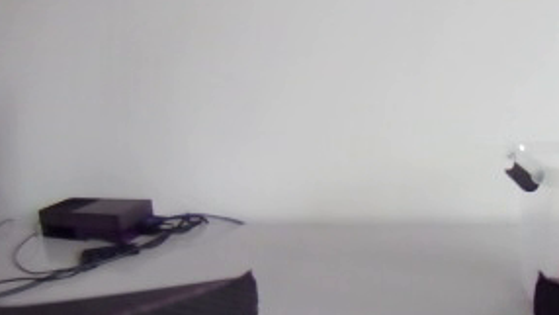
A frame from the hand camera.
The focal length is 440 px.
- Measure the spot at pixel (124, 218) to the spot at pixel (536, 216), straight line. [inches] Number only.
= 27.0
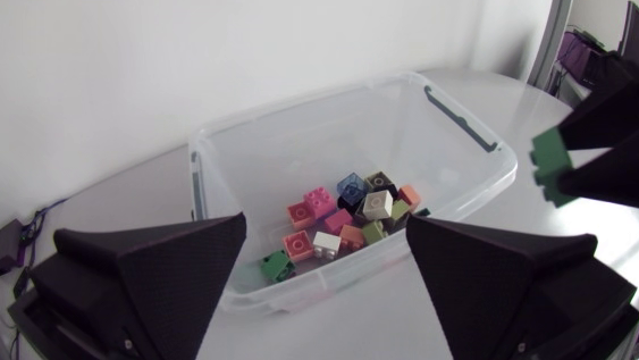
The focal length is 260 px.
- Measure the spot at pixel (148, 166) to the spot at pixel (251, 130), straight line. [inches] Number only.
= 14.1
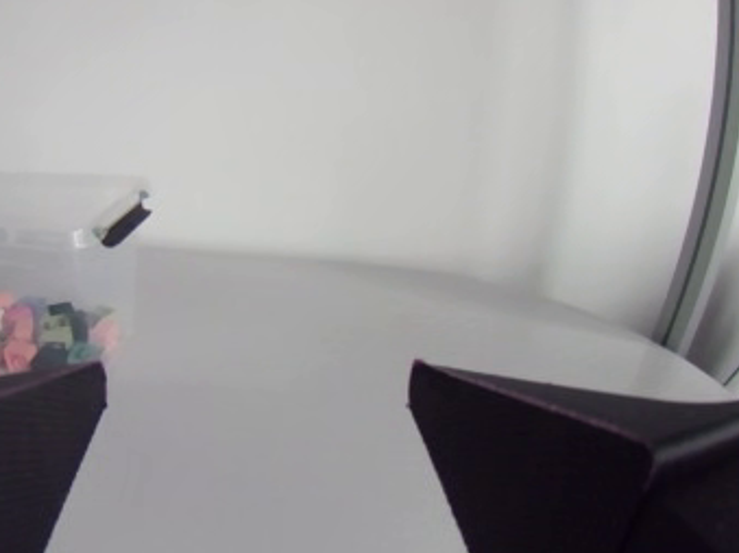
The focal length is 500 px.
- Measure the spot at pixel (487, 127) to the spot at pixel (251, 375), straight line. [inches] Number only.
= 20.7
